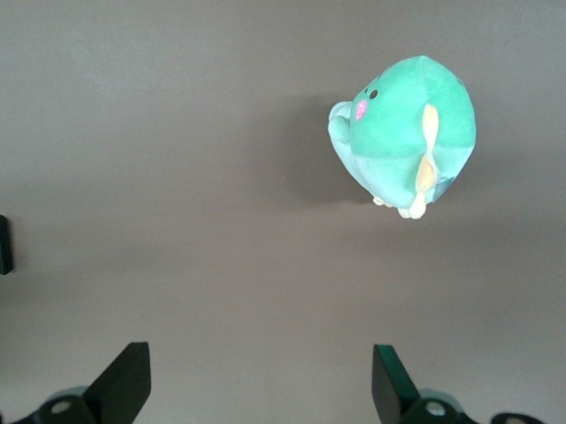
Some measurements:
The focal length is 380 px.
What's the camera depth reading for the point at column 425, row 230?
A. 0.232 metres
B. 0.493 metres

B.

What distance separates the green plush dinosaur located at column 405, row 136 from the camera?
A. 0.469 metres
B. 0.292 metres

B.

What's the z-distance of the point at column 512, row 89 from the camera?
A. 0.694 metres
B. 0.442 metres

B.

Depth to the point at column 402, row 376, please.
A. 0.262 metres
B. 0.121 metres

B.

